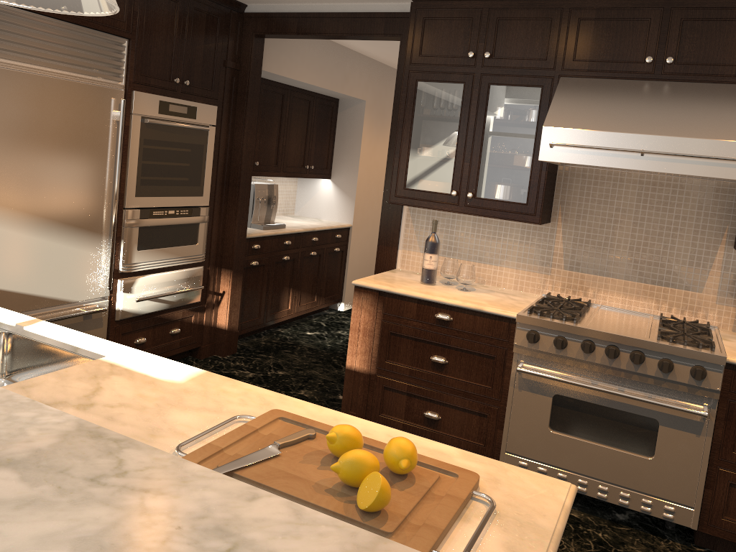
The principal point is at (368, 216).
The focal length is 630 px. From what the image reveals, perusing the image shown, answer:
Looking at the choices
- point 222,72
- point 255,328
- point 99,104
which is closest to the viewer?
point 99,104

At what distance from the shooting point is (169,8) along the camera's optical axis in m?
3.94

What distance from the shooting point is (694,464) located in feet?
9.30

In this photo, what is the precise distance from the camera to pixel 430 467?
4.63 ft

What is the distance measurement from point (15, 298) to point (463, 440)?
2.43 m

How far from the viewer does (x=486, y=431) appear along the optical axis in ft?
10.7

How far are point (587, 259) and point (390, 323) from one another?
1.18m

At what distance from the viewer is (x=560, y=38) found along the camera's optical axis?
3.33 metres

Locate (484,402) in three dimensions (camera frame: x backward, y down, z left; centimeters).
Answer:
(-326, 96, -60)

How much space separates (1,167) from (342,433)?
8.35ft

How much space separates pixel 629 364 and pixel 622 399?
181 millimetres

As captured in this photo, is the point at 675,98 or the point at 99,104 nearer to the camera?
the point at 675,98

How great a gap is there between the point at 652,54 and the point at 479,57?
0.89 m

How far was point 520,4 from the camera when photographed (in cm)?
342

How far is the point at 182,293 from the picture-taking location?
4.35 metres

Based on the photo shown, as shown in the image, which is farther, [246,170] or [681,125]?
[246,170]

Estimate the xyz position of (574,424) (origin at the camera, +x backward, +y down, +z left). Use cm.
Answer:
(-307, 101, -100)

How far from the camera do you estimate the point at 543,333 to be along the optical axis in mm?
3070

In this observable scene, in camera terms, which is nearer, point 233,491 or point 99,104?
point 233,491

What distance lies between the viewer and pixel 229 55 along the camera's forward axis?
4484 millimetres

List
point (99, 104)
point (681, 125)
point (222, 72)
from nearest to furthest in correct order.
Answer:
point (681, 125) → point (99, 104) → point (222, 72)

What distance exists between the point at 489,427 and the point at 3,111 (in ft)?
9.44

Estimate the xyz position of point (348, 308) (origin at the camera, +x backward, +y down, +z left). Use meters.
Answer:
(-6.66, 0.97, 0.21)
